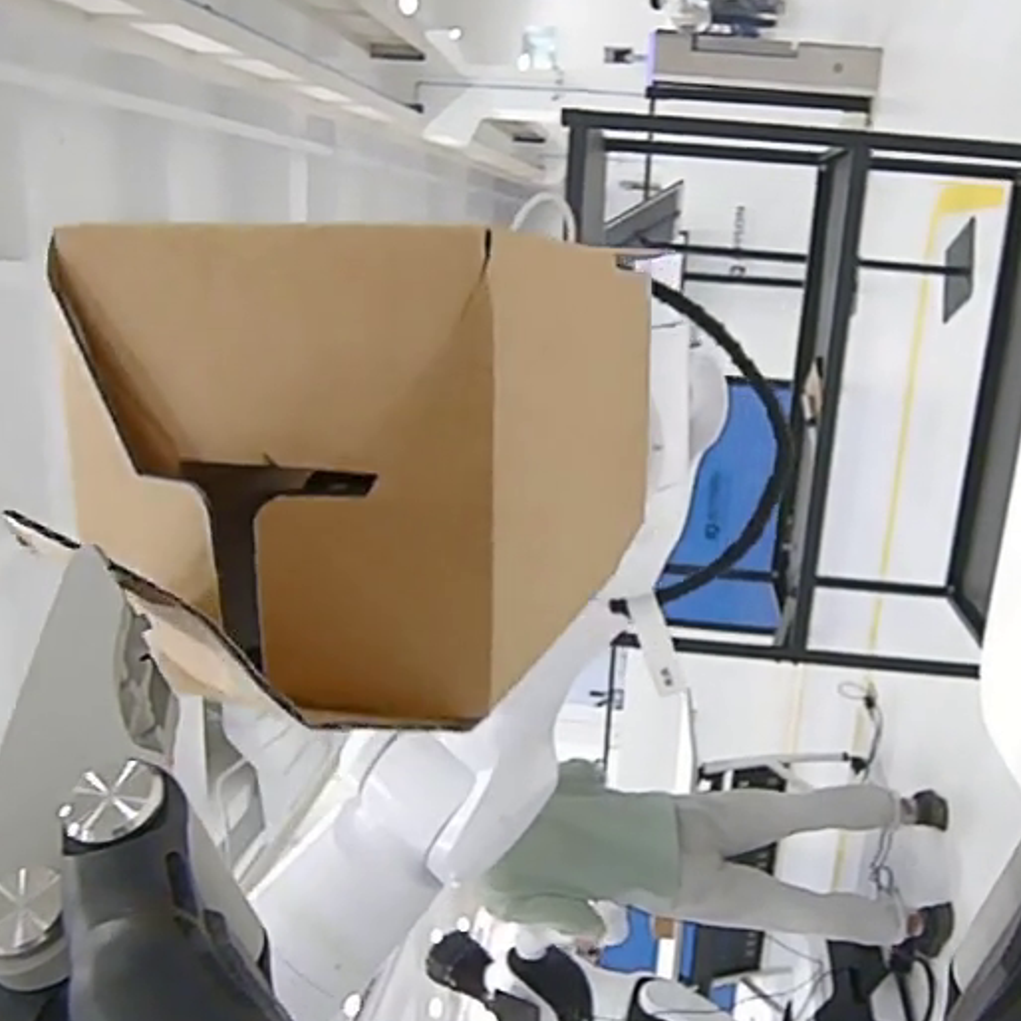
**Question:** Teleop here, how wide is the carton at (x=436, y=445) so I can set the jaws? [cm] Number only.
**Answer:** 11.4

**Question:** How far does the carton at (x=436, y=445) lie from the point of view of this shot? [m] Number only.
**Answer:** 0.159

